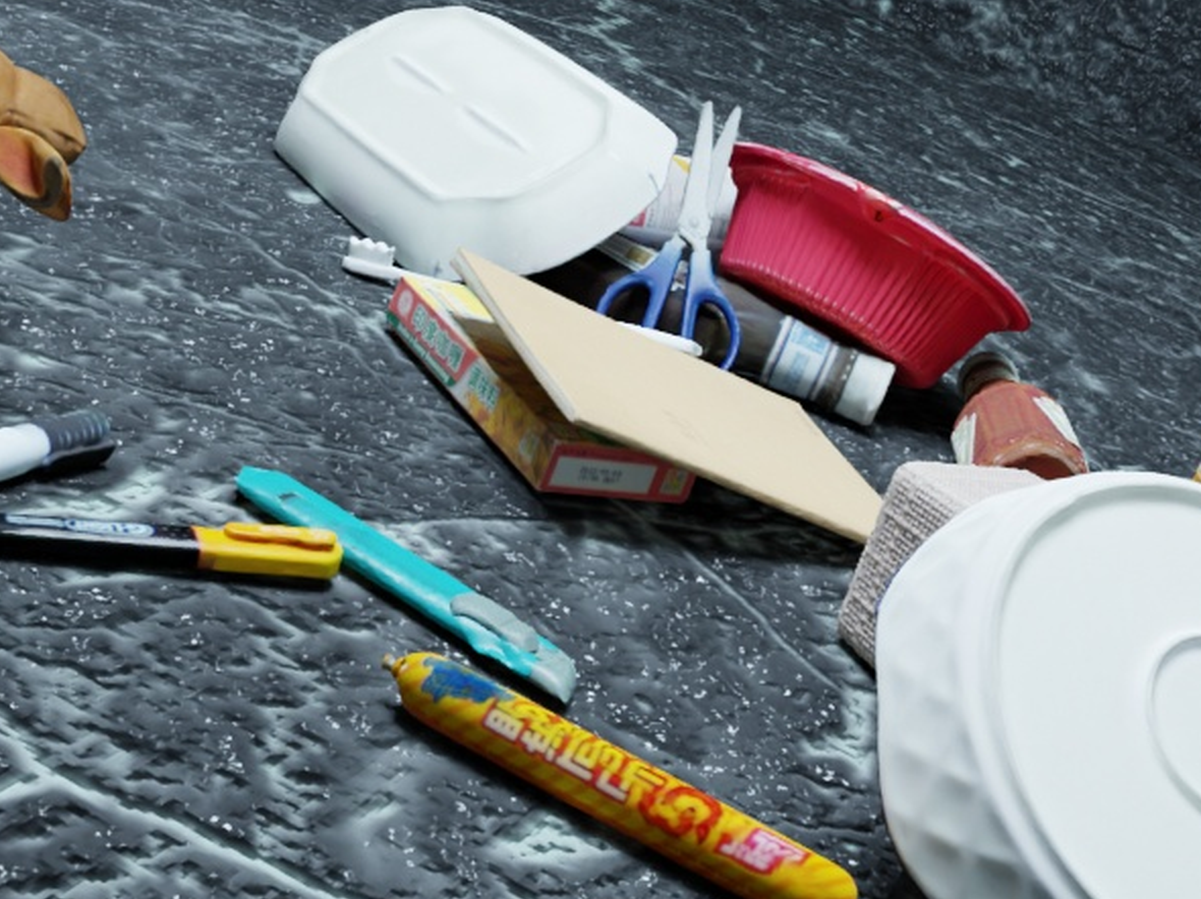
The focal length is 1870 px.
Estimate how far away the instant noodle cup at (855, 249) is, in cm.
101.9
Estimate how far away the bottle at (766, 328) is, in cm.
97.5
